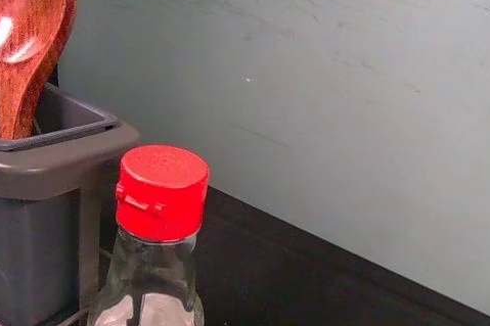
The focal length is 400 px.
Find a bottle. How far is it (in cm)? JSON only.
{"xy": [145, 319], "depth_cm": 15.6}
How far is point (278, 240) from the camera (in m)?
0.41
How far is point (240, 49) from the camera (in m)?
0.69
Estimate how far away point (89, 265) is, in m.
0.18
